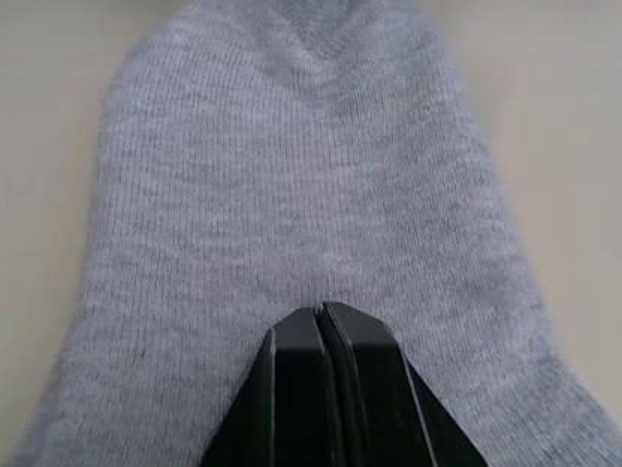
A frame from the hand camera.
(1) Please report the distance between the lens and the point at (296,98). No need to be exact.
Solution: About 125 mm.
(2) Tell me how far into the scene the point at (353,376) sits, measured from the camera. No need to be exact.
Solution: About 69 mm.
(3) What's the camera depth reading for the point at (452,157)? No need to be exact.
Solution: About 111 mm.
(4) Which has the lower depth value, the point at (376,383) or the point at (468,116)?
Solution: The point at (376,383).
(5) depth from camera for the point at (272,14)
No need to be exact.
Solution: About 134 mm.
